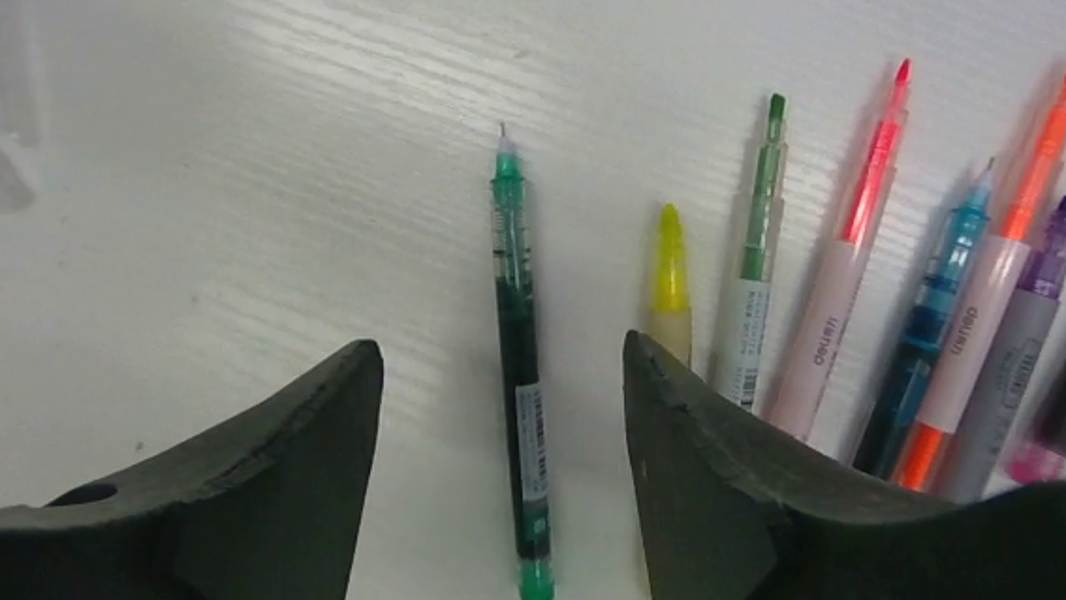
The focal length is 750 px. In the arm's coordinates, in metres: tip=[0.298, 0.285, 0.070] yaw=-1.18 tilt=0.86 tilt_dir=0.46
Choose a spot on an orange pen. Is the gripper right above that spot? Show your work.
Orange pen: pixel (1004, 249)
Going straight down, the gripper lands at: (518, 333)
Error right in the image ≈ 0.116 m
Error up in the image ≈ 0.020 m
Image right, in the arm's axes = (cos(yaw), sin(yaw)) = (cos(-1.18), sin(-1.18)) = (0.381, -0.925)
Image up, in the arm's axes = (-sin(yaw), cos(yaw)) = (0.925, 0.381)
Move = error right · image right + error up · image up = 0.116 · (0.381, -0.925) + 0.020 · (0.925, 0.381) = (0.063, -0.100) m
New position = tip + move = (0.298, 0.285) + (0.063, -0.100) = (0.361, 0.185) m
Length of the move = √(0.063² + (-0.100)²) = 0.118 m
Lined up (within 0.02 m)? 0.118 ≥ 0.02, so no
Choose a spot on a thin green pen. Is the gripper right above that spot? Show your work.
Thin green pen: pixel (512, 243)
Going straight down, the gripper lands at: (518, 333)
Error right in the image ≈ -0.002 m
Error up in the image ≈ 0.022 m
Image right, in the arm's axes = (cos(yaw), sin(yaw)) = (cos(-1.18), sin(-1.18)) = (0.381, -0.925)
Image up, in the arm's axes = (-sin(yaw), cos(yaw)) = (0.925, 0.381)
Move = error right · image right + error up · image up = -0.002 · (0.381, -0.925) + 0.022 · (0.925, 0.381) = (0.020, 0.010) m
New position = tip + move = (0.298, 0.285) + (0.020, 0.010) = (0.318, 0.295) m
Length of the move = √(0.020² + 0.010²) = 0.022 m
Lined up (within 0.02 m)? 0.022 ≥ 0.02, so no
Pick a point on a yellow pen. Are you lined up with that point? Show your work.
Yellow pen: pixel (670, 292)
Going straight down, the gripper lands at: (518, 333)
Error right in the image ≈ 0.038 m
Error up in the image ≈ 0.010 m
Image right, in the arm's axes = (cos(yaw), sin(yaw)) = (cos(-1.18), sin(-1.18)) = (0.381, -0.925)
Image up, in the arm's axes = (-sin(yaw), cos(yaw)) = (0.925, 0.381)
Move = error right · image right + error up · image up = 0.038 · (0.381, -0.925) + 0.010 · (0.925, 0.381) = (0.024, -0.031) m
New position = tip + move = (0.298, 0.285) + (0.024, -0.031) = (0.322, 0.254) m
Length of the move = √(0.024² + (-0.031)²) = 0.039 m
Lined up (within 0.02 m)? 0.039 ≥ 0.02, so no
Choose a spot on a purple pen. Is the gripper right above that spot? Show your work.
Purple pen: pixel (1001, 386)
Going straight down, the gripper lands at: (518, 333)
Error right in the image ≈ 0.117 m
Error up in the image ≈ -0.013 m
Image right, in the arm's axes = (cos(yaw), sin(yaw)) = (cos(-1.18), sin(-1.18)) = (0.381, -0.925)
Image up, in the arm's axes = (-sin(yaw), cos(yaw)) = (0.925, 0.381)
Move = error right · image right + error up · image up = 0.117 · (0.381, -0.925) + (-0.013) · (0.925, 0.381) = (0.033, -0.113) m
New position = tip + move = (0.298, 0.285) + (0.033, -0.113) = (0.331, 0.172) m
Length of the move = √(0.033² + (-0.113)²) = 0.118 m
Lined up (within 0.02 m)? 0.118 ≥ 0.02, so no
